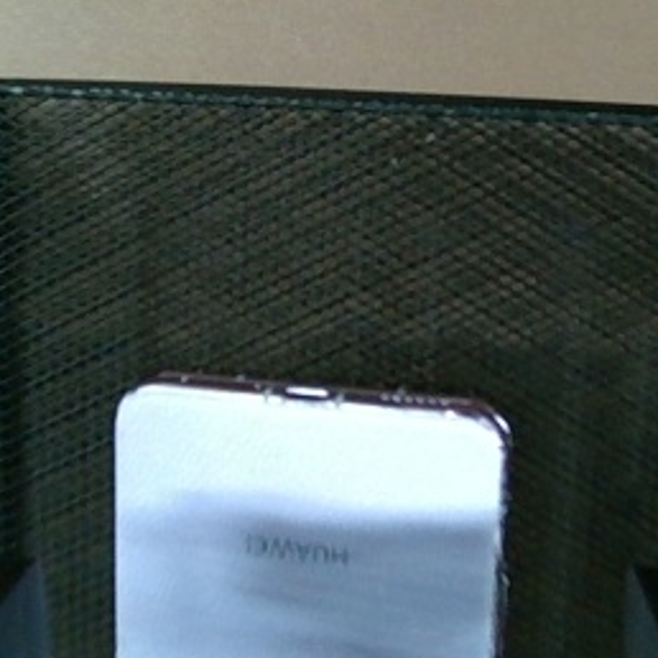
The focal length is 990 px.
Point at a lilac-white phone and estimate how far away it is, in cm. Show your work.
Position in the image: (307, 613)
Edges: (114, 594), (498, 623)
Apparent size = √((498 - 114)² + (623 - 594)²) = 385 px
Real size ≈ 7.5 cm
Distance = focal length · real size / apparent size = 990 · 7.5 / 385 = 19.3 cm
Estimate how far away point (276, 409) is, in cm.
18.4
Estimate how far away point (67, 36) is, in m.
0.258
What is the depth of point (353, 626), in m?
0.187
